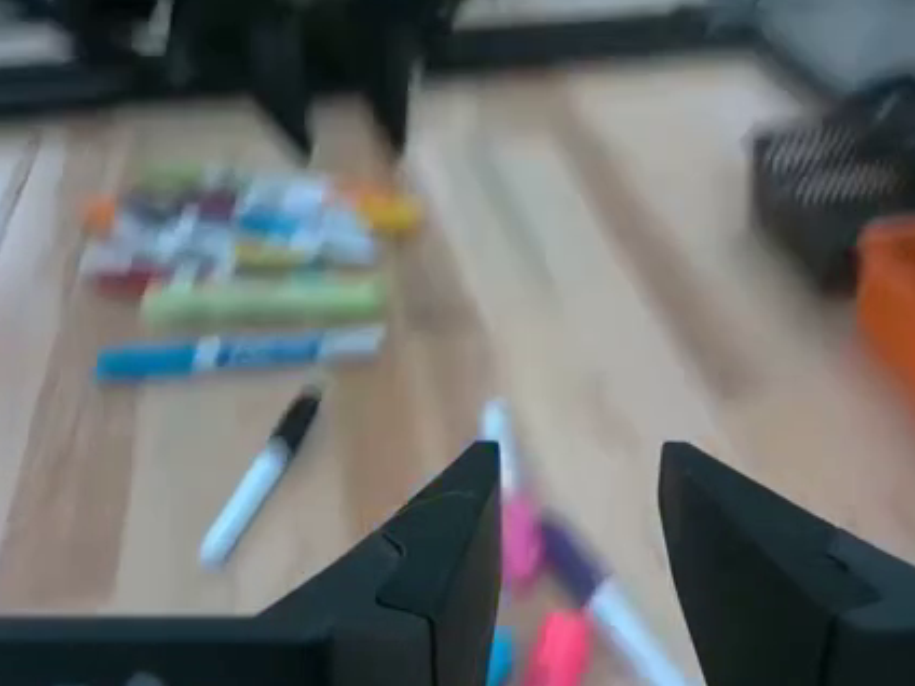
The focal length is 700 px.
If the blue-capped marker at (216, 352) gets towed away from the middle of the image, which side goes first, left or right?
Left
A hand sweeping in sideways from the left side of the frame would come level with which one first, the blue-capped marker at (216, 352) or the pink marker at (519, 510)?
The blue-capped marker
